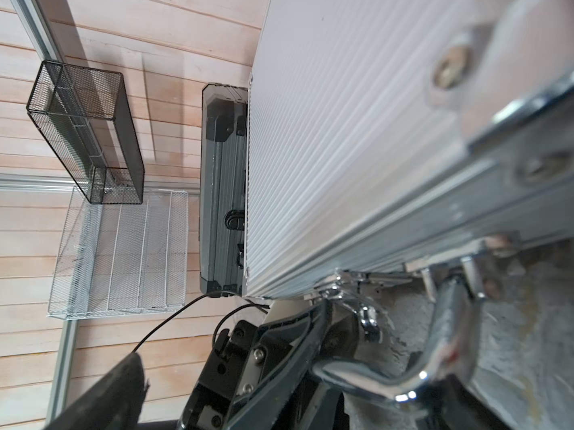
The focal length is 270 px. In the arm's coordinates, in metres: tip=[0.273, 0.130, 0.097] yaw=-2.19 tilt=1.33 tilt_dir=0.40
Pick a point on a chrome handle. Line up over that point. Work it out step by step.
Chrome handle: pixel (409, 378)
Spot straight below the gripper: (472, 342)
Offset right in the image: about 0.026 m (as if seen from straight overhead; perspective puts the point's pixel left of the landing spot)
Offset up in the image: about 0.005 m (as if seen from straight overhead; perspective puts the point's pixel below the landing spot)
Image right, in the arm's axes = (cos(yaw), sin(yaw)) = (cos(-2.19), sin(-2.19)) = (-0.580, -0.814)
Image up, in the arm's axes = (-sin(yaw), cos(yaw)) = (0.814, -0.580)
Move = offset right * image right + offset up * image up = 0.026 * (-0.580, -0.814) + 0.005 * (0.814, -0.580) = (-0.011, -0.024) m
Goal = tip + move = (0.273, 0.130) + (-0.011, -0.024) = (0.262, 0.106) m
Distance to move = sqrt((-0.011)^2 + (-0.024)^2) = 0.026 m
Lined up before the move (within 0.02 m)? 0.026 >= 0.02, so no
